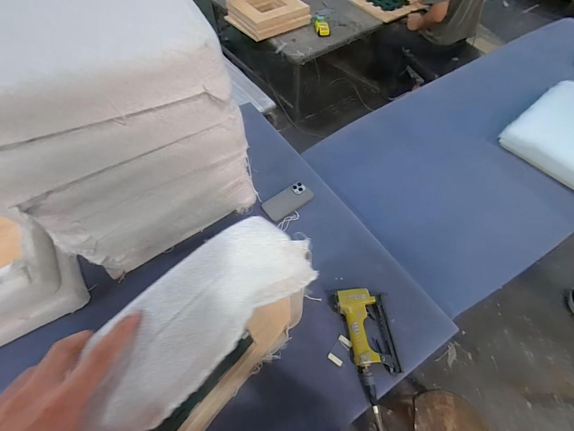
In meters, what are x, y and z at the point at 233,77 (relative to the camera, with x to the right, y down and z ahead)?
(-0.287, -0.740, 1.514)

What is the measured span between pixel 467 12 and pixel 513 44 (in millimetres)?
490

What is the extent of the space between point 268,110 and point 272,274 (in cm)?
131.0

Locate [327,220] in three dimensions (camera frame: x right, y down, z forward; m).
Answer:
(0.122, 0.016, 0.851)

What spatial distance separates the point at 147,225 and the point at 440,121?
1.194 meters

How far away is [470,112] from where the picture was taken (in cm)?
117.2

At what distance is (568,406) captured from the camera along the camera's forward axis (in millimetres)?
1280

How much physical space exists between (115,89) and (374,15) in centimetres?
263.3

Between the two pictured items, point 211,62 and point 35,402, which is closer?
point 35,402

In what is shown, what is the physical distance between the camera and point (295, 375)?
2.189ft

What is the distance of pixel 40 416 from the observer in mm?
217

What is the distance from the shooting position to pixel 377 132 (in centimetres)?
117.0

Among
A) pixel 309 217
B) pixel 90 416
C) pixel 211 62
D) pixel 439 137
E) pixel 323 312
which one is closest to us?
pixel 90 416

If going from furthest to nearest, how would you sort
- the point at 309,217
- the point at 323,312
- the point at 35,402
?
1. the point at 309,217
2. the point at 323,312
3. the point at 35,402

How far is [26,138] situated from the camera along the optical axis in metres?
0.395

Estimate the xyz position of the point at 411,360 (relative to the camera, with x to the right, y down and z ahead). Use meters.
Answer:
(0.286, 0.334, 0.649)

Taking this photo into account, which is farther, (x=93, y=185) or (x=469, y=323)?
(x=469, y=323)

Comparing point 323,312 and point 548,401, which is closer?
point 323,312

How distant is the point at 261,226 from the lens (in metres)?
0.374

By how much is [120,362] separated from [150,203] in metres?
0.411

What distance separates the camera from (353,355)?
65.8 centimetres

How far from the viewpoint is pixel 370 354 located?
2.121 ft

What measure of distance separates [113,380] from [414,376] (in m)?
1.453
